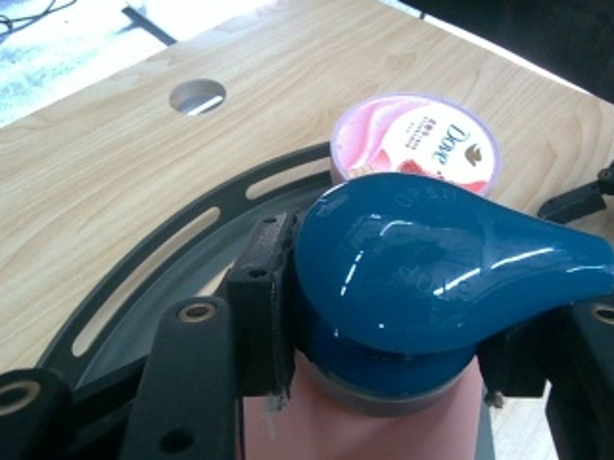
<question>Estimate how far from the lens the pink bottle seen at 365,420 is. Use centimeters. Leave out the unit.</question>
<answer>9.2</answer>
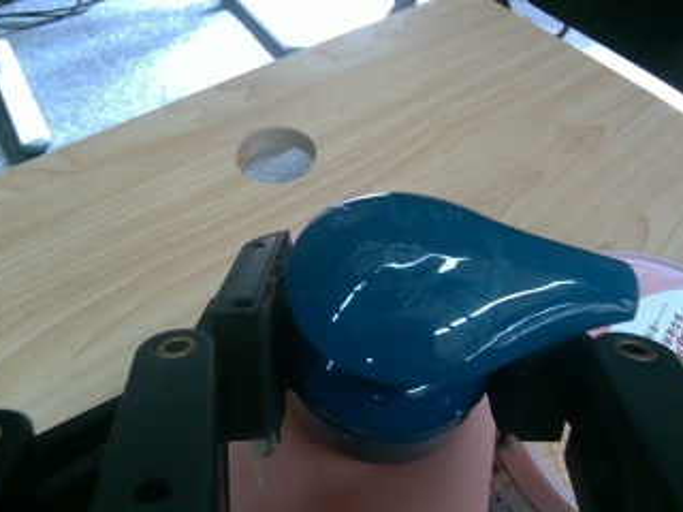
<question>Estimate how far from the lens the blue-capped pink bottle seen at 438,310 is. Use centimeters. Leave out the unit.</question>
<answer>7.4</answer>
